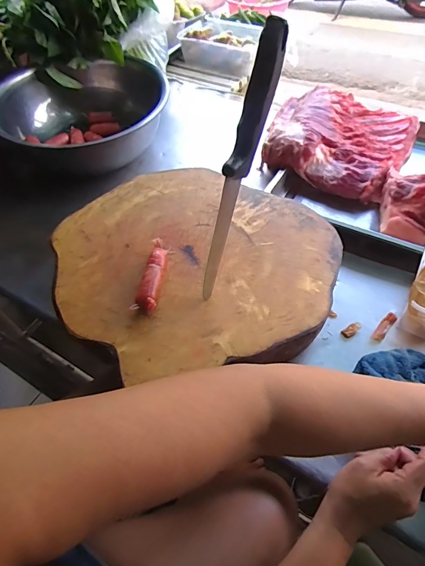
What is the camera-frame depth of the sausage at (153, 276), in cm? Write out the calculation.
Edge pixels: (160, 239), (135, 311)
Actual size across the line of sight ≈ 10.8 cm
Size in pixels = √((160 - 135)² + (311 - 239)²) = 76 px
Focal length ≈ 360 px
Distance = focal length × actual size / size in pixels = 360 × 10.8 / 76 = 51.2 cm
